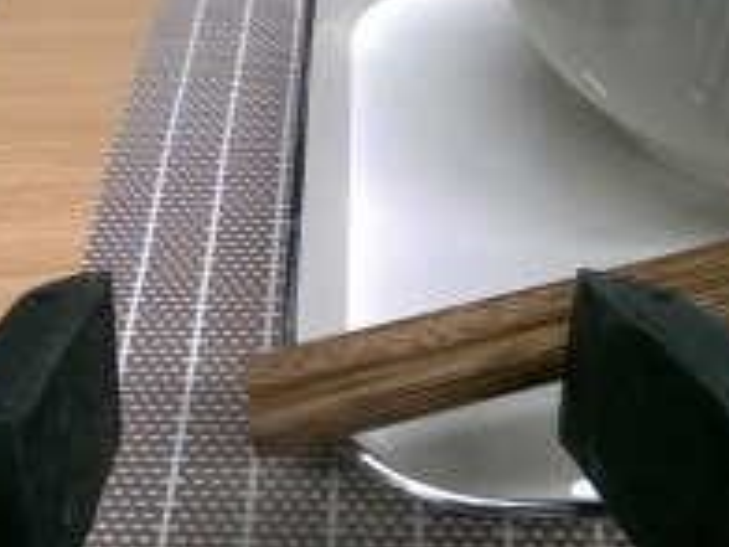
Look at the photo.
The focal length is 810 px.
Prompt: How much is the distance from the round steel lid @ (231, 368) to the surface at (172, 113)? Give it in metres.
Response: Not visible

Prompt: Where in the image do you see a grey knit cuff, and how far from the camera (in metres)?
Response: Not visible

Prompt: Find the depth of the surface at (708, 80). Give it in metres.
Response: 0.112m

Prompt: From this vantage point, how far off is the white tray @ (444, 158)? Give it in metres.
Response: 0.165m

